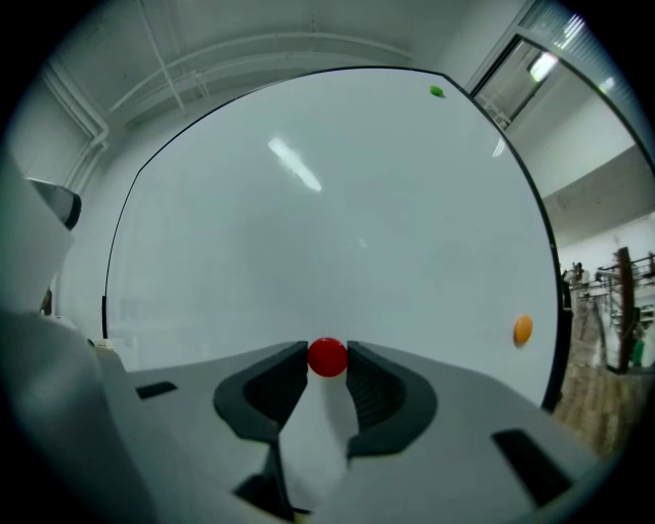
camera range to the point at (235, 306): 14.2 centimetres
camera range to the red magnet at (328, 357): 9.6 centimetres
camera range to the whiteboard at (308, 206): 14.9 centimetres
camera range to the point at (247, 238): 15.4 centimetres
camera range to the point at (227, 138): 20.9 centimetres
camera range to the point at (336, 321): 12.5 centimetres
